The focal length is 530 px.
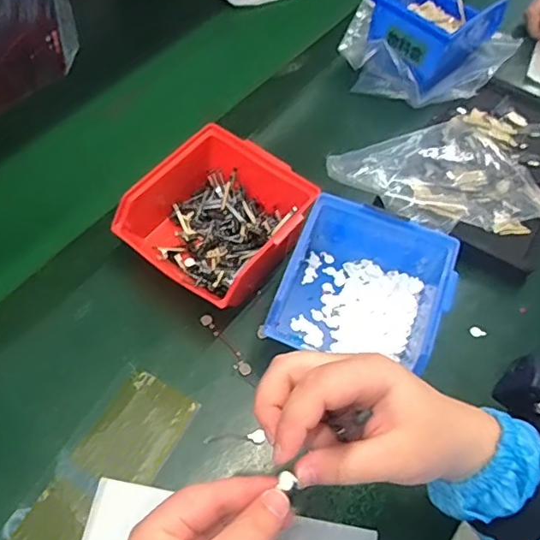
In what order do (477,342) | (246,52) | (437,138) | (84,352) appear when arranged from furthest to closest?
(246,52)
(437,138)
(477,342)
(84,352)

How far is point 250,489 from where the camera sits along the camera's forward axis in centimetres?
24.7

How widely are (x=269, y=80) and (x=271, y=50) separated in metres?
0.055

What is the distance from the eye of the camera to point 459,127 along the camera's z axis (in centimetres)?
59.4

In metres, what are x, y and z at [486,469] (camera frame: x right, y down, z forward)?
(0.114, 0.107, 0.277)

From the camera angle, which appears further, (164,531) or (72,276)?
(72,276)

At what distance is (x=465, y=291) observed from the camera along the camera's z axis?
49.2cm

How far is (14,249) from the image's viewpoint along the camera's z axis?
1.569 feet

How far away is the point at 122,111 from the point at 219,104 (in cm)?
11.0

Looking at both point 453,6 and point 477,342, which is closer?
point 477,342

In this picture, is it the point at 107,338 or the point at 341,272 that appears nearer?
the point at 107,338

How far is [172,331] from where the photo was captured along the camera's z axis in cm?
43.1

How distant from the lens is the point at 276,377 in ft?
0.897

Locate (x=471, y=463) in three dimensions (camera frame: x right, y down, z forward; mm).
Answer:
(105, 102, 273)

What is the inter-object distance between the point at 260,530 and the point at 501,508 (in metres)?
0.135

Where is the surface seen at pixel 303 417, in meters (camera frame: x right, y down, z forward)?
(0.015, 0.071, 0.245)

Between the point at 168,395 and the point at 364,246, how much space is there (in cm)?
21.7

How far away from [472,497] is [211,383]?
20.3 centimetres

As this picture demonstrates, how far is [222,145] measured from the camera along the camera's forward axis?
48.6cm

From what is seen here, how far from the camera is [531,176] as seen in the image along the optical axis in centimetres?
56.4

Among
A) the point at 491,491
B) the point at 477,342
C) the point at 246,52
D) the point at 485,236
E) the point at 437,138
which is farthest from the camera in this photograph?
the point at 246,52

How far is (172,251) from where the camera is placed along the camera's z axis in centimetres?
47.3

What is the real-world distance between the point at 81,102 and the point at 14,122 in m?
0.086
